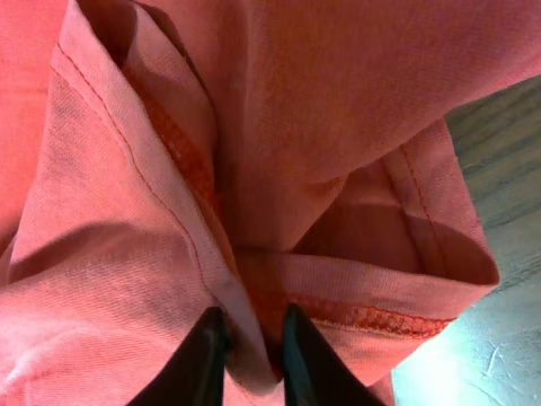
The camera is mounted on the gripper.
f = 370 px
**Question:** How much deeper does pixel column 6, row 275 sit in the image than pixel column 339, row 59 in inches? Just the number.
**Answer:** 1.7

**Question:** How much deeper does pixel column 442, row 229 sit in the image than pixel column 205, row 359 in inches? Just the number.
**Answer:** 1.4

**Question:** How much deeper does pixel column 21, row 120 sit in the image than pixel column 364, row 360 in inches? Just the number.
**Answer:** 0.8

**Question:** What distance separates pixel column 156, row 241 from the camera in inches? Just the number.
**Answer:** 4.0

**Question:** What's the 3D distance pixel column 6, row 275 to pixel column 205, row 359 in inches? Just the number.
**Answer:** 4.2

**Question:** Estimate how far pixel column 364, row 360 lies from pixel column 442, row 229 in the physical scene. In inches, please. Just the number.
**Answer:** 1.6

